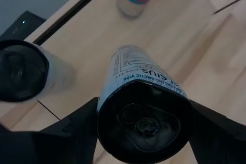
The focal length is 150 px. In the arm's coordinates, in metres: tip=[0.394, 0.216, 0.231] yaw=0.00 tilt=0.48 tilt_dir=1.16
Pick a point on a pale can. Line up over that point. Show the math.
Pale can: pixel (141, 83)
Going straight down, the gripper lands at: (145, 106)
Gap right in the picture ≈ -0.011 m
Gap up in the picture ≈ 0.015 m
Picture right, in the arm's axes = (cos(yaw), sin(yaw)) = (cos(0.00), sin(0.00)) = (1.000, 0.000)
Picture up, in the arm's axes = (-sin(yaw), cos(yaw)) = (0.000, 1.000)
Move = gap right × picture right + gap up × picture up = -0.011 × (1.000, 0.000) + 0.015 × (0.000, 1.000) = (-0.011, 0.015) m
Target = tip + move = (0.394, 0.216) + (-0.011, 0.015) = (0.383, 0.231) m
Distance to move = √((-0.011)² + 0.015²) = 0.019 m
Lined up to begin with (within 0.02 m)? 0.019 < 0.02, so yes
